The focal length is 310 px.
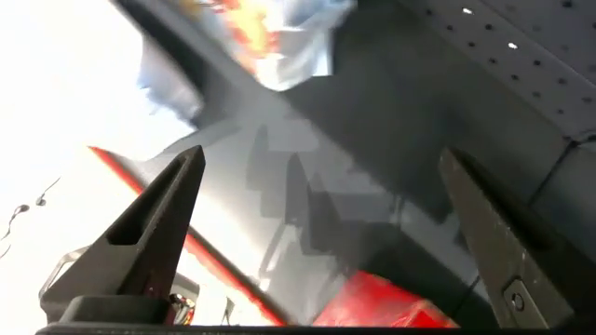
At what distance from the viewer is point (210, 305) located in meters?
0.245

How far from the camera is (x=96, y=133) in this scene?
187 millimetres

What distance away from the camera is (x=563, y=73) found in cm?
22.9

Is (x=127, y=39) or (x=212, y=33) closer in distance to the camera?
(x=127, y=39)

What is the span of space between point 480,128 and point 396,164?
0.278ft

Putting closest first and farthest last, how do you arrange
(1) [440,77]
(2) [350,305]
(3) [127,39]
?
(3) [127,39], (2) [350,305], (1) [440,77]

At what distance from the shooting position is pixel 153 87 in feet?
0.626

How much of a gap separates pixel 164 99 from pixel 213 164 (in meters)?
0.069

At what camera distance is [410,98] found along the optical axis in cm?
27.2

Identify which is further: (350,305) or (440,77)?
(440,77)

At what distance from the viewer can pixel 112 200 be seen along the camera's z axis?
10.27 inches

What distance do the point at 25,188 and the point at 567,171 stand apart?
46.9 centimetres

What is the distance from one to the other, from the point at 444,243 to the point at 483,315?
64 mm

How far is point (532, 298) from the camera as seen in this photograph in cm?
7.6

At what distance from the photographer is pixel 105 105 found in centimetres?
16.7

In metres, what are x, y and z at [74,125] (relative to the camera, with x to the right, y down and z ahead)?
(-0.120, -0.024, 0.170)

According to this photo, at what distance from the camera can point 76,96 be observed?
0.548 ft

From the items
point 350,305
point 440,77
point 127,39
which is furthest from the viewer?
point 440,77

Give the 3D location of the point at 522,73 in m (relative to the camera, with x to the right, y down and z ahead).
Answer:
(0.192, -0.078, 0.251)

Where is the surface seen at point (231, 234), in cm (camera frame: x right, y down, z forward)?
(-5.0, 5.5, 25.0)

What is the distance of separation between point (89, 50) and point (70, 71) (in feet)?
0.050

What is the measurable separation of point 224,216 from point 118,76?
5.08 inches
